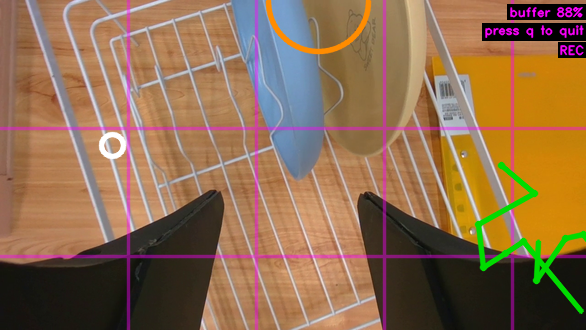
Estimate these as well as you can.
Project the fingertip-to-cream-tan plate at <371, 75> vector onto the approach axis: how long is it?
12.9cm.
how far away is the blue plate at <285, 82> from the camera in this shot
15.9cm.
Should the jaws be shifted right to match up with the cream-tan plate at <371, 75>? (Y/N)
Y.
